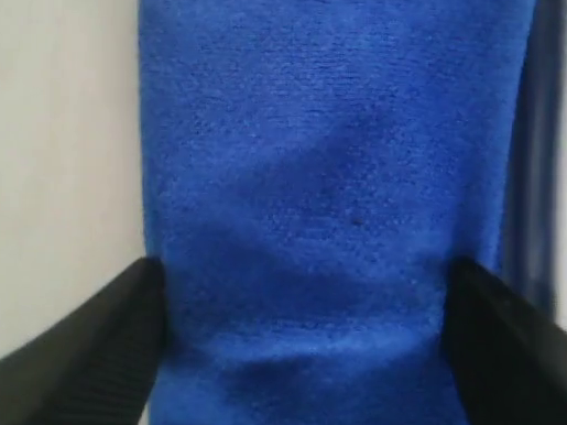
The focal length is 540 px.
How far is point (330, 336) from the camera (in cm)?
10.9
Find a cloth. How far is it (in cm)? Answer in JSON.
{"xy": [329, 165], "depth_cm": 10.6}
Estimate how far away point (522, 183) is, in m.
0.131
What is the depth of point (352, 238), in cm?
10.7
